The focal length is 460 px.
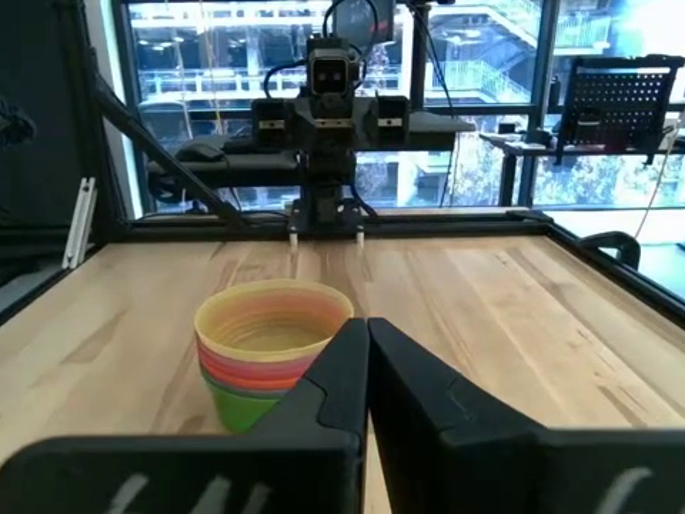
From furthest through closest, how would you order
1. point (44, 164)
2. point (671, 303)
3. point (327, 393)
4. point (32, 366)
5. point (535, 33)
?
point (535, 33) > point (44, 164) > point (671, 303) > point (32, 366) > point (327, 393)

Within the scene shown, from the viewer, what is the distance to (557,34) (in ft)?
11.341

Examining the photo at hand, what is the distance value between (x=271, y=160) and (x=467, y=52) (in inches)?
113.10

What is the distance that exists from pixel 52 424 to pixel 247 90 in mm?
3507

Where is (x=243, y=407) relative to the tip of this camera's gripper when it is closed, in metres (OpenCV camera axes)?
(-0.074, 0.083, 0.199)

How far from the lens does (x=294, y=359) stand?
29.3cm

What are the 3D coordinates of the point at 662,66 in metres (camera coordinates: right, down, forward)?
(1.473, -0.878, 2.156)

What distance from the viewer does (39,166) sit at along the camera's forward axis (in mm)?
2750

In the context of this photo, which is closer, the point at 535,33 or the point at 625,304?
the point at 625,304

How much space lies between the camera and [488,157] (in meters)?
3.392

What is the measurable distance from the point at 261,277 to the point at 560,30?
372.5cm

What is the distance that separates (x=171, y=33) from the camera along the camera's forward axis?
3409 mm

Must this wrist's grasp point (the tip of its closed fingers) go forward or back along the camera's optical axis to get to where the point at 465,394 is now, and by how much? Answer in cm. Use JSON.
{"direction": "back", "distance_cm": 4.1}

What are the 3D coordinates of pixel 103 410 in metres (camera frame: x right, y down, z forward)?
(-0.192, 0.123, 0.362)

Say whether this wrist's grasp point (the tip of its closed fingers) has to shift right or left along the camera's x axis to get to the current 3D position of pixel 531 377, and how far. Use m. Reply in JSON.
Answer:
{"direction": "right", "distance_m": 0.158}

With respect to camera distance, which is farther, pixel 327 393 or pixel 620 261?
pixel 620 261

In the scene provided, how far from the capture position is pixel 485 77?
3.509 m

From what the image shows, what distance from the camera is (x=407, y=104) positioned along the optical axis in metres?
0.551

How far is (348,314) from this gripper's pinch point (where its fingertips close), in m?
0.241

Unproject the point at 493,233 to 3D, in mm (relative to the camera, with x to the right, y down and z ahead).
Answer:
(254, -40, 789)

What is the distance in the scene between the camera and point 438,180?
3.320 meters

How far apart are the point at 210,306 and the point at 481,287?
1.203 feet

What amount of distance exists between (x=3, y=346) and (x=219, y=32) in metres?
3.493

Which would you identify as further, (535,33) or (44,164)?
(535,33)

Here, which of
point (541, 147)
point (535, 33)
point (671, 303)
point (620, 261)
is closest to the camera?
point (671, 303)

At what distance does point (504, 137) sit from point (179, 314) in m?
2.577

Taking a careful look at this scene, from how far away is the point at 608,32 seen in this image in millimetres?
3459
